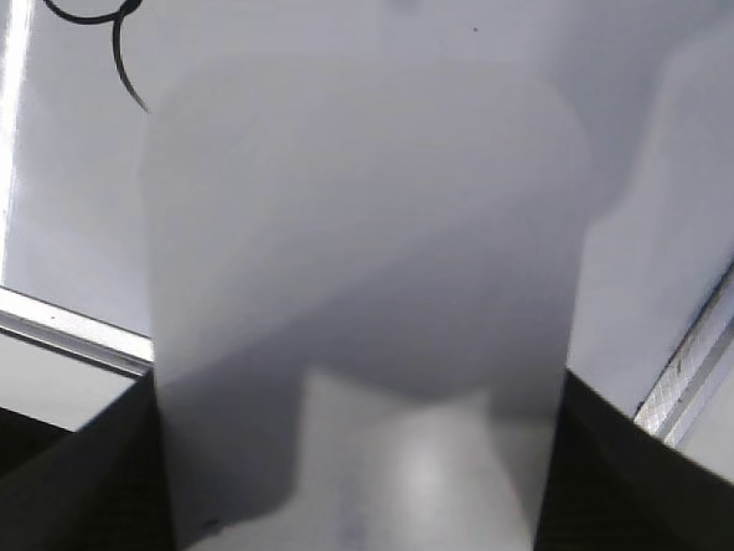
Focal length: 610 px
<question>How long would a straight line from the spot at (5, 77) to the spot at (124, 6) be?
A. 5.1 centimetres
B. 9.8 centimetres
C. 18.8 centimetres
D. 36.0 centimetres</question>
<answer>A</answer>
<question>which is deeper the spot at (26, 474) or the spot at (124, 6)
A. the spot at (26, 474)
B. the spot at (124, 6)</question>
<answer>B</answer>
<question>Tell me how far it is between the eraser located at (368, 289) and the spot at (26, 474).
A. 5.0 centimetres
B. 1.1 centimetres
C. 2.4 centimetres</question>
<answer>A</answer>
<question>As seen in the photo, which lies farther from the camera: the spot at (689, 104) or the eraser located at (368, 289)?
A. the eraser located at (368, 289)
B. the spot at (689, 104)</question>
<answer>B</answer>
